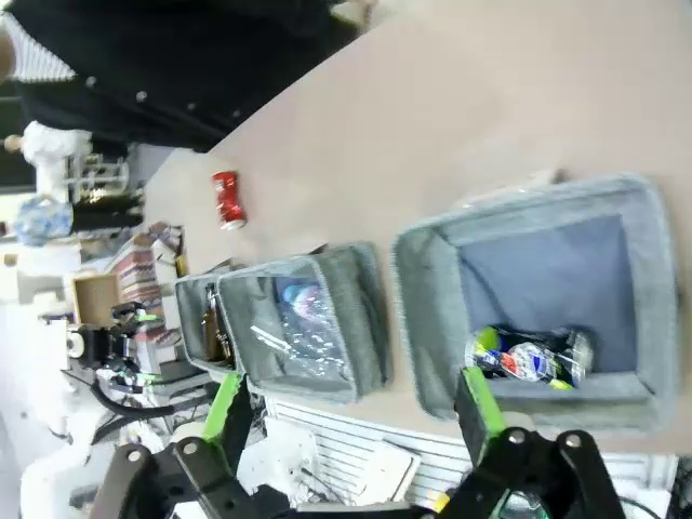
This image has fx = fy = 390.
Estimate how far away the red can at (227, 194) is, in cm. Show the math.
Real span ~ 12.4 cm
Edge pixels: (224, 172), (234, 229)
Apparent span = sqrt((234 - 224)**2 + (229 - 172)**2) = 58 px
Distance from the camera = focal length * real span / apparent span = 390 * 12.4 / 58 = 83.4 cm
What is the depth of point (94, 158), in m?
3.705
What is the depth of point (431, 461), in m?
0.694
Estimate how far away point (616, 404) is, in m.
0.314
